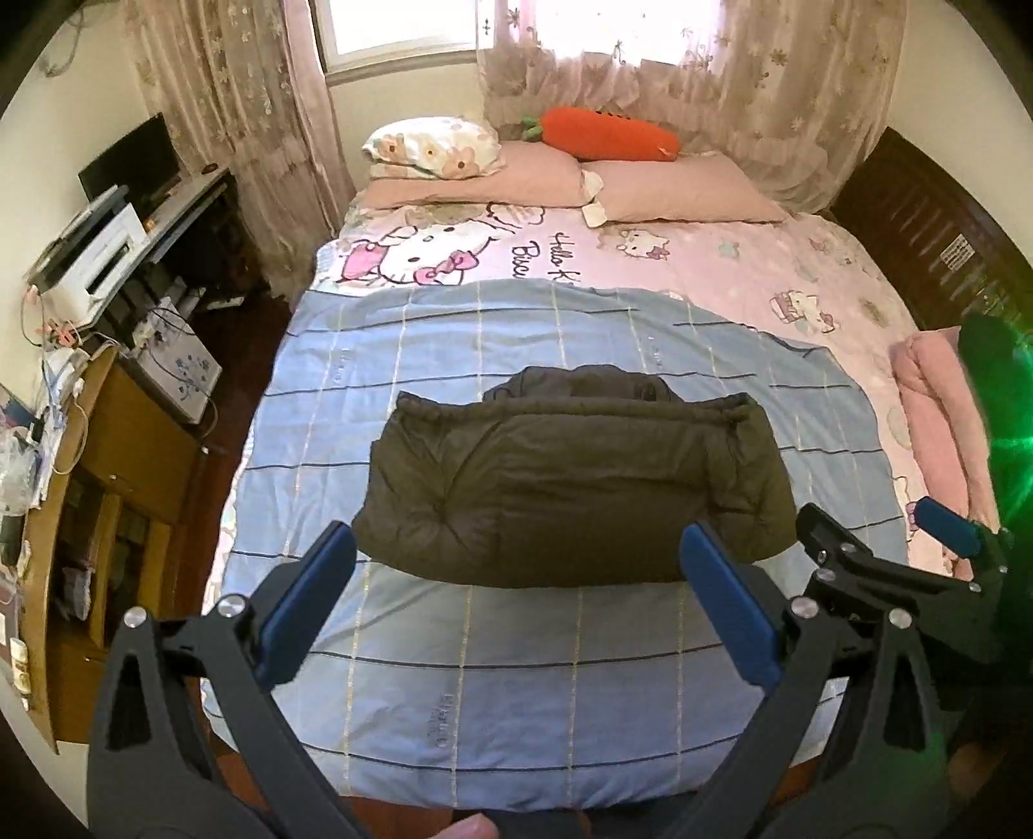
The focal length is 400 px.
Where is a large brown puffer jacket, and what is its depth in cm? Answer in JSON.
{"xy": [579, 476], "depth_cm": 45.8}
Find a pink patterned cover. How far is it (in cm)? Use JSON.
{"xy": [798, 278], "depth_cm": 85.7}
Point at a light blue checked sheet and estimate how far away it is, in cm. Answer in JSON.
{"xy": [432, 694], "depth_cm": 41.7}
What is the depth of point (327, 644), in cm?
43.8
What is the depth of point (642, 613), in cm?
47.9
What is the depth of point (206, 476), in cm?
108.6
